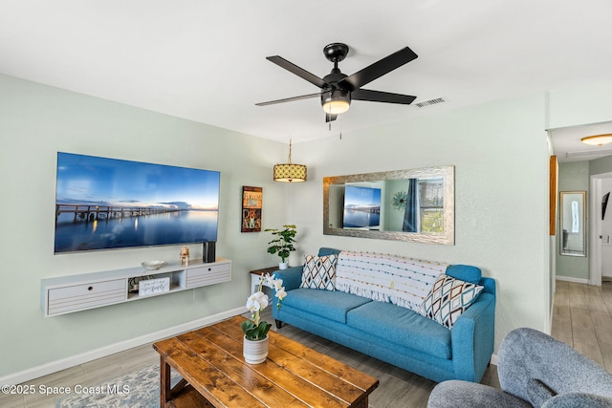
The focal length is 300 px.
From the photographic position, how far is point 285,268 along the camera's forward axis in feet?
13.6

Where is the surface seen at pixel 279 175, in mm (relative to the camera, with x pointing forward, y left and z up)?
(4152, 365, 398)

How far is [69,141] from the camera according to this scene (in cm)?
275

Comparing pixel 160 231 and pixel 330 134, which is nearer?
pixel 160 231

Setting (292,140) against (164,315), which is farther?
(292,140)

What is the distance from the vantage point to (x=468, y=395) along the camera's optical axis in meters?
1.59

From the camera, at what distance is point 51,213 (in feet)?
8.74

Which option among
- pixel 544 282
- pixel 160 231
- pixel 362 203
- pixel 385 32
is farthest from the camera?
pixel 362 203

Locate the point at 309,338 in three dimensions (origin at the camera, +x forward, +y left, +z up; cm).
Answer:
(330, -4, -149)

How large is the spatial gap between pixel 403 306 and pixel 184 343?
78.8 inches

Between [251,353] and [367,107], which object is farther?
[367,107]

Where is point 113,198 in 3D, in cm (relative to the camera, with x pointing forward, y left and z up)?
(290, 187, 6)

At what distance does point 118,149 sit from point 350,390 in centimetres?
301

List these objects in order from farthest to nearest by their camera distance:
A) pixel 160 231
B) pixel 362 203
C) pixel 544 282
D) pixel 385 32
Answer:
pixel 362 203, pixel 160 231, pixel 544 282, pixel 385 32

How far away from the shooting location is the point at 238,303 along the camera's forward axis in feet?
13.4

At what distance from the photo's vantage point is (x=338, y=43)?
192 centimetres

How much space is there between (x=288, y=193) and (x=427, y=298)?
107 inches

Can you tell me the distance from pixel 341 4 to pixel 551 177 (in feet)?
9.06

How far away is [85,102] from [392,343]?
356 cm

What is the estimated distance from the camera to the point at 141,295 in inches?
115

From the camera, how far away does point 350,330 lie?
2.83 meters

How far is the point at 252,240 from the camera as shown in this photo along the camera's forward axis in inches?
169

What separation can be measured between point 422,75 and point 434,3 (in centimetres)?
87
